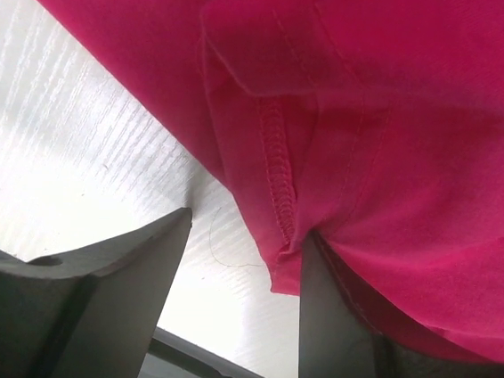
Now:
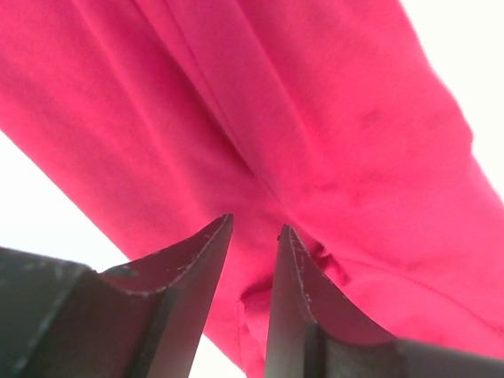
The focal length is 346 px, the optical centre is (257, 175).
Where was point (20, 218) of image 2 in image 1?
out of view
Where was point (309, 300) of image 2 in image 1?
on the gripper
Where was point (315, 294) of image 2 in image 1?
on the gripper
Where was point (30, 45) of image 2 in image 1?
out of view
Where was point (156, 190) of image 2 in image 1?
out of view
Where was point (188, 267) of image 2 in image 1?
on the gripper
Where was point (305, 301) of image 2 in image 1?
on the gripper
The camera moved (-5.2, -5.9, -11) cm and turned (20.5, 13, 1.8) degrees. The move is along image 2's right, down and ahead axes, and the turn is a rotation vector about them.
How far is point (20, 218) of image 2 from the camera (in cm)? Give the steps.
In image 1: out of view, so can't triangulate
Depth by eye ≈ 17.0 cm
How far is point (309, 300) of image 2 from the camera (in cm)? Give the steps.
In image 1: it moves with the camera, so can't triangulate
Depth by eye ≈ 7.6 cm
